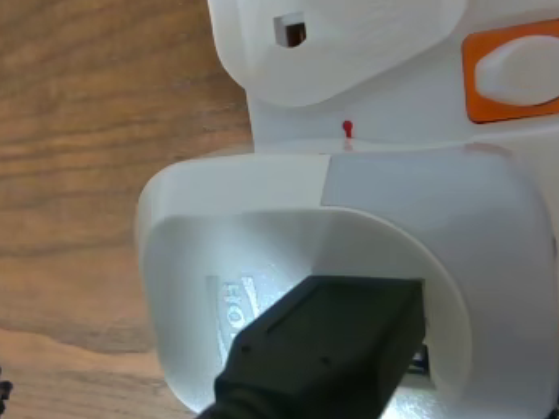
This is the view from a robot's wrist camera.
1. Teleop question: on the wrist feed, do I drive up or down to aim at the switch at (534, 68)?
Up, toward the switch at (534, 68).
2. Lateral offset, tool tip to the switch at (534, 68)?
About 5.0 centimetres right.
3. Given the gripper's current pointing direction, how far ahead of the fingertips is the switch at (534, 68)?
Something like 1.7 centimetres.
